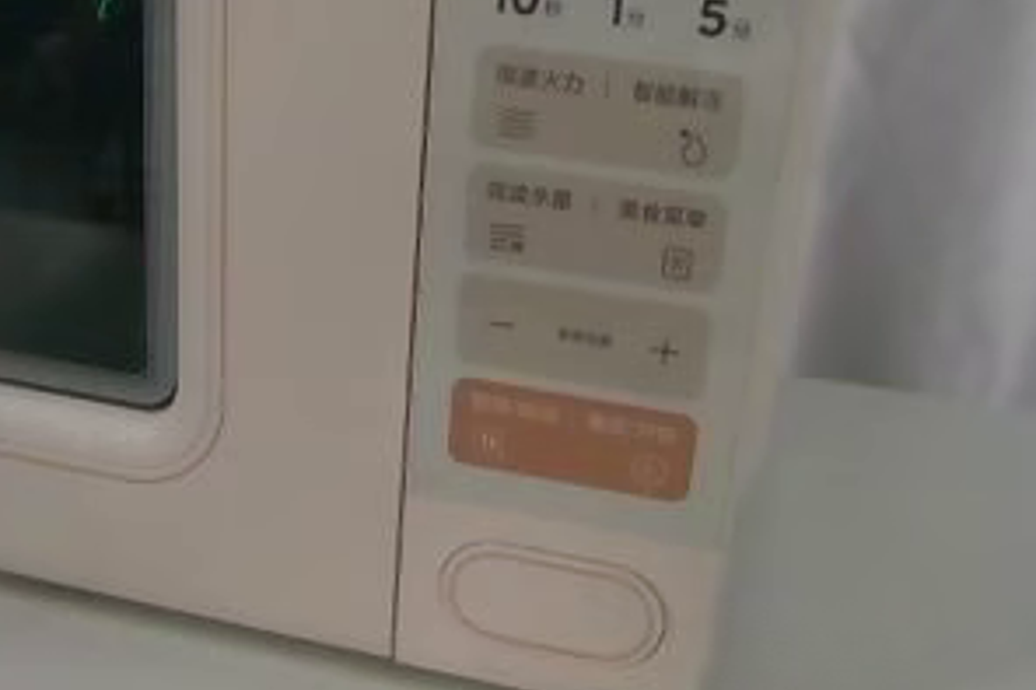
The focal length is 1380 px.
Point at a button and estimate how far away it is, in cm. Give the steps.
Pixel: (537, 600)
Edges: (443, 585), (664, 621)
Size in pixels = sqrt((664 - 443)**2 + (621 - 585)**2) = 224 px
True size ~ 5.6 cm
Depth = focal length * true size / size in pixels = 1380 * 5.6 / 224 = 34.5 cm
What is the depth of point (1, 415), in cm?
37.2
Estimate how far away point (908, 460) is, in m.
0.527
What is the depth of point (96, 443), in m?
0.366
